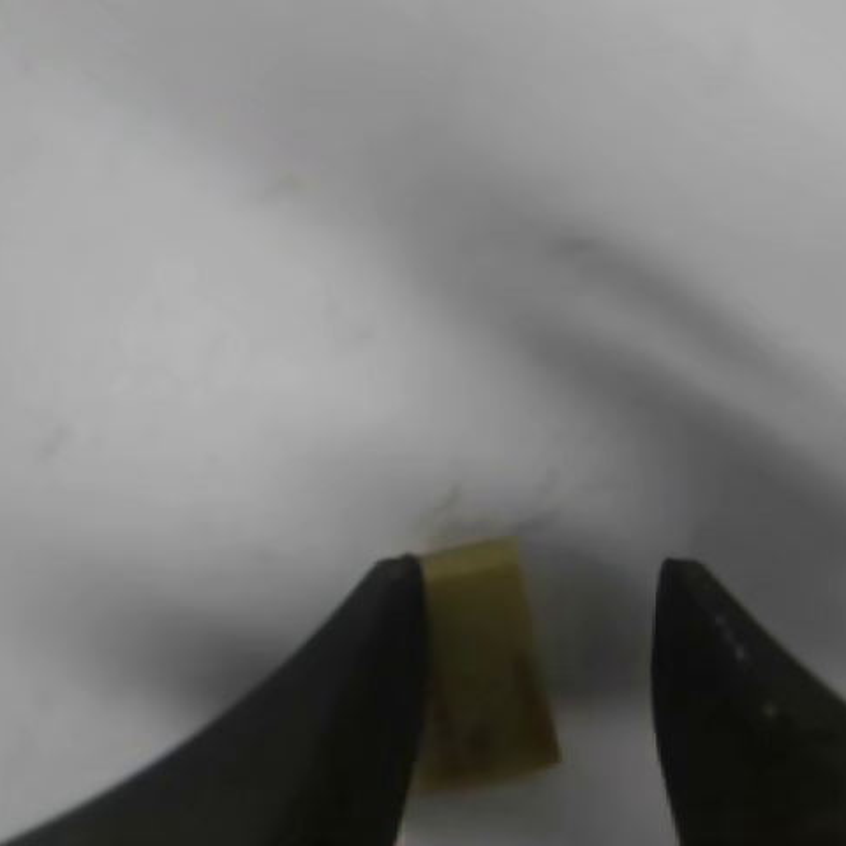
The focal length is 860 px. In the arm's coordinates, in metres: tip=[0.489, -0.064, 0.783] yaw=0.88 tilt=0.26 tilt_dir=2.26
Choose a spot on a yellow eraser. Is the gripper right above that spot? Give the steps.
Yellow eraser: pixel (482, 660)
Going straight down, the gripper lands at: (532, 607)
Error right in the picture ≈ -0.007 m
Error up in the picture ≈ -0.007 m
Picture right, in the arm's axes = (cos(yaw), sin(yaw)) = (cos(0.88), sin(0.88)) = (0.637, 0.771)
Picture up, in the arm's axes = (-sin(yaw), cos(yaw)) = (-0.771, 0.637)
Move = error right × picture right + error up × picture up = -0.007 × (0.637, 0.771) + (-0.007) × (-0.771, 0.637) = (0.001, -0.010) m
New position = tip + move = (0.489, -0.064) + (0.001, -0.010) = (0.490, -0.074) m
Length of the move = √(0.001² + (-0.010)²) = 0.010 m
Lined up (within 0.02 m)? 0.010 < 0.02, so yes
